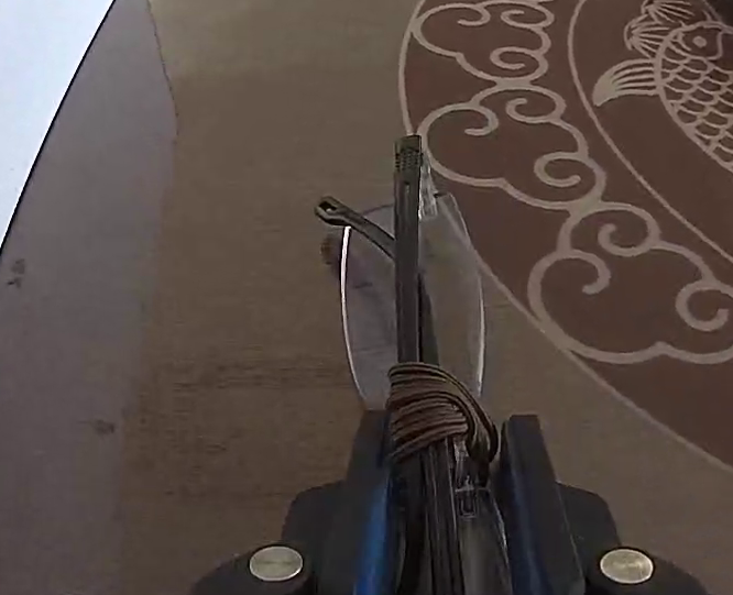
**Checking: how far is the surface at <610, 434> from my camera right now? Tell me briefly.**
Measured from the camera, the surface at <610, 434> is 13.1 centimeters away.

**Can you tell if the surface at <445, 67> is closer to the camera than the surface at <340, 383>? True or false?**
False.

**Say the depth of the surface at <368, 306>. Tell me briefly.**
Looking through the camera, the surface at <368, 306> is about 14.8 centimeters away.

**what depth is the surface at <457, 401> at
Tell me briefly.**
The distance from the camera to the surface at <457, 401> is 11.9 centimeters.

